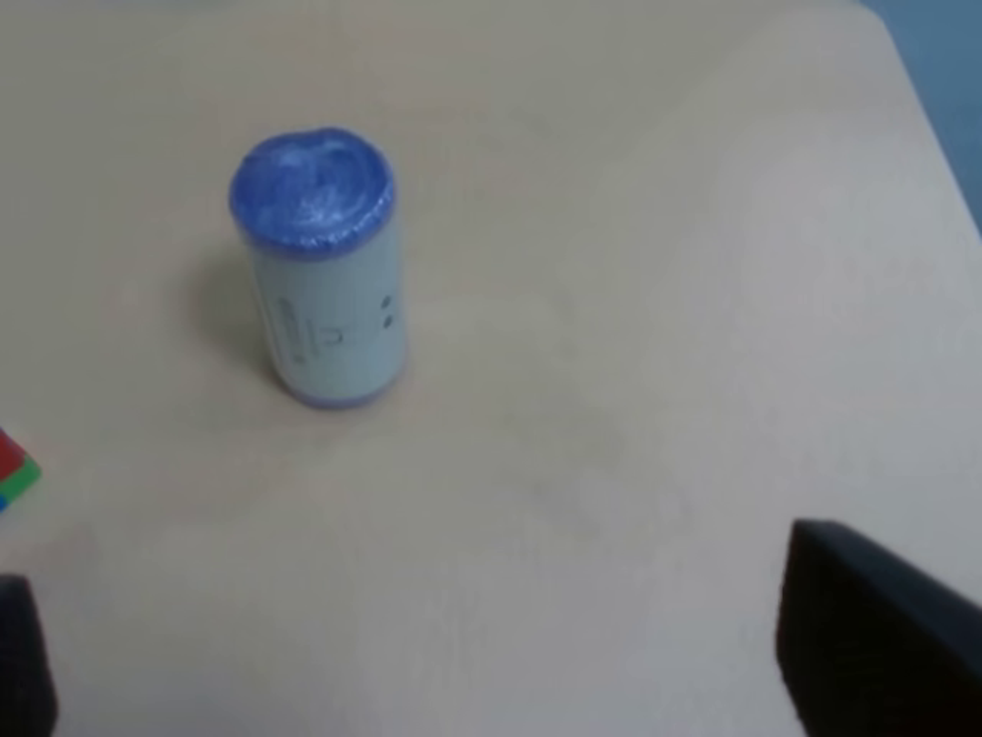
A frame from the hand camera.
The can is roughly 2 inches across.
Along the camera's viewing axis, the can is 14 inches out.
